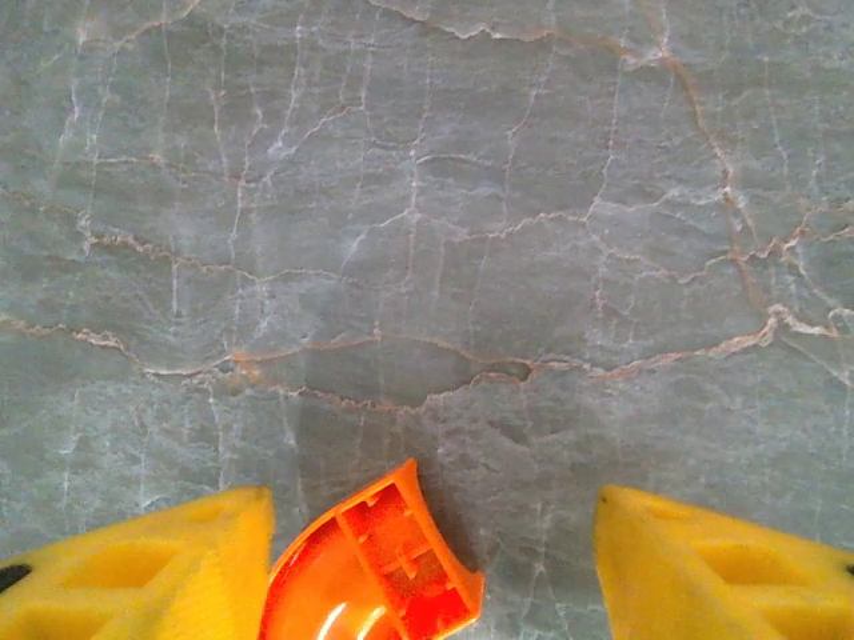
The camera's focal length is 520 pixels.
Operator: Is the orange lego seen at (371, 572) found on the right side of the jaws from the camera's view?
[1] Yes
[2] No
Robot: 2
